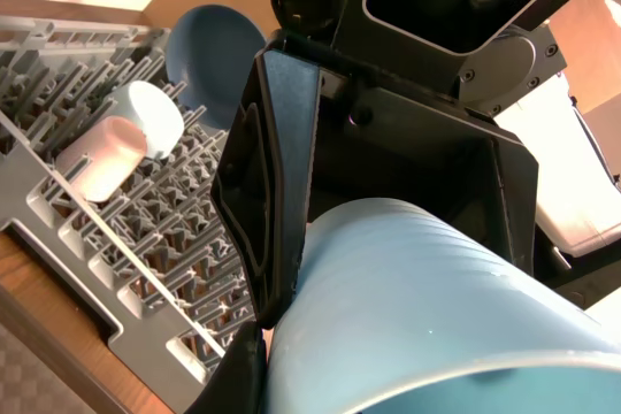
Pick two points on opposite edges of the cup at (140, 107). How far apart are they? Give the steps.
Physical size ≈ 10.2 cm
Edge pixels: (122, 87), (174, 144)
Size in the image = sqrt((174 - 122)^2 + (144 - 87)^2) = 77 px
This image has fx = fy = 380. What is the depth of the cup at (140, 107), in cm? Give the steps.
Depth = focal length * physical size / size in the image = 380 * 10.2 / 77 = 50.3 cm
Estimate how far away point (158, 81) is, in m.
0.668
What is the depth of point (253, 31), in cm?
61.5
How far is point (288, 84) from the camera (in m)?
0.108
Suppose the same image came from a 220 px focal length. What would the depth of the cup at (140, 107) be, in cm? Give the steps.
Depth = focal length * physical size / size in the image = 220 * 10.2 / 77 = 29.1 cm
